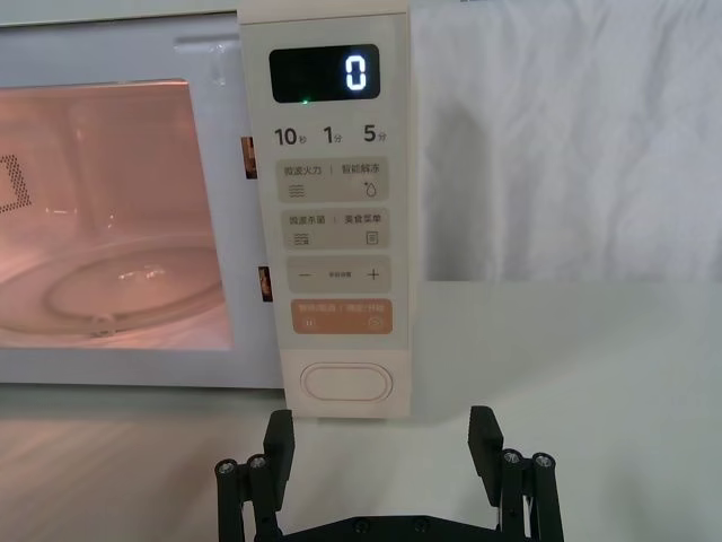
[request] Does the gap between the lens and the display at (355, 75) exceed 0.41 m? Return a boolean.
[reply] False
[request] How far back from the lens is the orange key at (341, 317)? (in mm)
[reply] 260
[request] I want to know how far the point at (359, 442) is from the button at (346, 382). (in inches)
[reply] 1.7
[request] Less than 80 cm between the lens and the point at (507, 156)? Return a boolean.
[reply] True
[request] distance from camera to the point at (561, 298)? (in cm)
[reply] 46.3
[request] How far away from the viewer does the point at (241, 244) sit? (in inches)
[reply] 9.8
